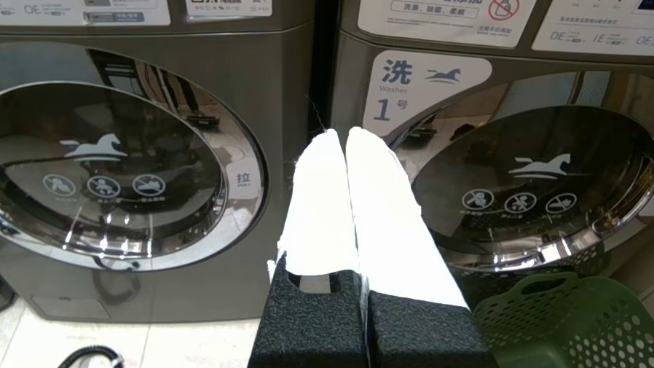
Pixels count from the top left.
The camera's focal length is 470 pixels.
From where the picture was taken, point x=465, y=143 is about 71.7 centimeters away.
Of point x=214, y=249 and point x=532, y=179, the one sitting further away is point x=214, y=249.
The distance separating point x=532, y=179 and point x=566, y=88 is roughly 20.0 centimeters.
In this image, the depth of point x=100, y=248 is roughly 91.2 centimeters.
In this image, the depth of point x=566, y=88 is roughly 63.4 centimeters.
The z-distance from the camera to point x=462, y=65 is 59.7 centimeters.
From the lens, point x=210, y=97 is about 65.1 centimeters away.
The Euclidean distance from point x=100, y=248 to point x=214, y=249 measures 22.0 centimeters.
